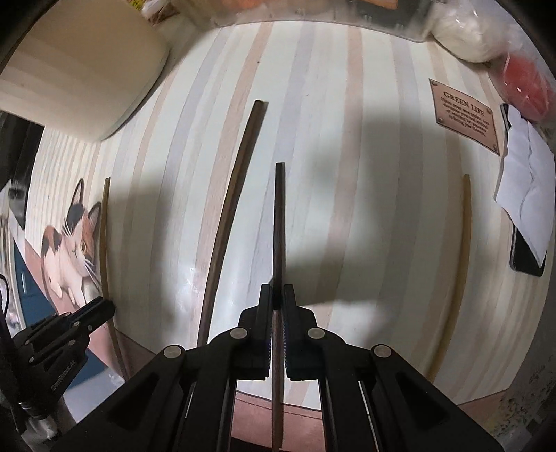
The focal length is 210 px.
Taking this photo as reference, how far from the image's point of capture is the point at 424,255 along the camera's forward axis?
0.364 feet

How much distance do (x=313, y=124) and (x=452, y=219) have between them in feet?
0.364

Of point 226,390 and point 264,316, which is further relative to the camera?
point 264,316

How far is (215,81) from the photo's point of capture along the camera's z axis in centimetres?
13.8

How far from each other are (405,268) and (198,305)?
14.0cm

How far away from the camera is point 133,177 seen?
153mm

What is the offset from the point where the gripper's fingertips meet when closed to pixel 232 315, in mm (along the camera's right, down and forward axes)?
(-31, 18, 5)

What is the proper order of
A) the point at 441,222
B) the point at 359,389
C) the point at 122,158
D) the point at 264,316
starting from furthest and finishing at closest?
the point at 122,158, the point at 441,222, the point at 264,316, the point at 359,389

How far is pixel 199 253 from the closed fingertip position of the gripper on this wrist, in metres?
0.060

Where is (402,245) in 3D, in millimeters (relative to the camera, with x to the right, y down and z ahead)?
(75, 7, 114)

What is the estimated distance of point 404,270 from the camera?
11.4cm

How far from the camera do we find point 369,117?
11.7 cm

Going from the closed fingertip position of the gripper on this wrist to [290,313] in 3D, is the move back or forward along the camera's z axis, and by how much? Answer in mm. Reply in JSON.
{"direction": "back", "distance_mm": 40}

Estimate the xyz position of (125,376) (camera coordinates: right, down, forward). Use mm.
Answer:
(-180, 167, 164)

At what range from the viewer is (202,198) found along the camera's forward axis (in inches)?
5.46

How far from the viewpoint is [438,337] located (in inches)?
4.20

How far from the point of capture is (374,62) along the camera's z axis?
0.114 metres

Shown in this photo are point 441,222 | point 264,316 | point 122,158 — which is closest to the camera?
point 264,316

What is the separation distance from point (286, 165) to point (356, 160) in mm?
43

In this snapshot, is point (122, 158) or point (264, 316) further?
point (122, 158)

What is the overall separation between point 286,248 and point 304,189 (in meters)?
0.037

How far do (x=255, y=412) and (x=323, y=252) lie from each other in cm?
14.5

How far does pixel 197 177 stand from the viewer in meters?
0.140

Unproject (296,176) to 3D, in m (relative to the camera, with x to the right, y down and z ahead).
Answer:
(0.011, -0.035, 0.126)

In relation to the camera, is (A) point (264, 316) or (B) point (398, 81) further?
(B) point (398, 81)

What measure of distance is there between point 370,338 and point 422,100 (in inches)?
6.74

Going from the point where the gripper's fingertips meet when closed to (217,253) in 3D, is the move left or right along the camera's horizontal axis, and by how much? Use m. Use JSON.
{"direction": "left", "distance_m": 0.040}
